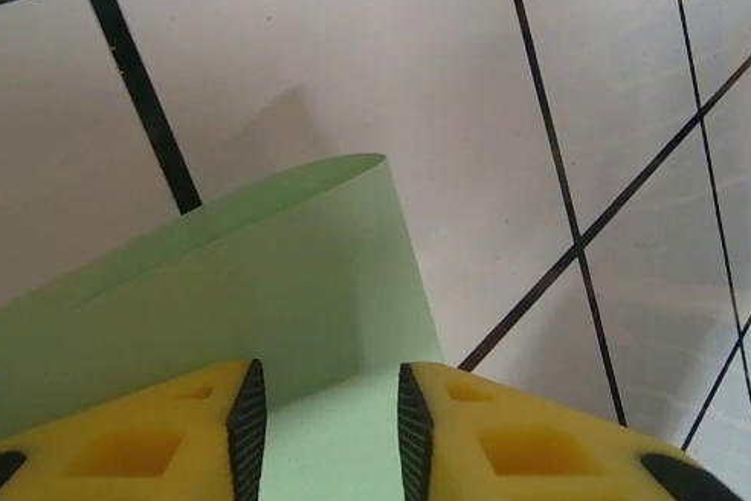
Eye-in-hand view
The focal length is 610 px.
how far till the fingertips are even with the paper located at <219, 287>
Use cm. 0.7 cm
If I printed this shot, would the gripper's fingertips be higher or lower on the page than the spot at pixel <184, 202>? lower
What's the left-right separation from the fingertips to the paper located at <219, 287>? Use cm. 1.7 cm to the left
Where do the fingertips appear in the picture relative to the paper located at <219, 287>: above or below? below
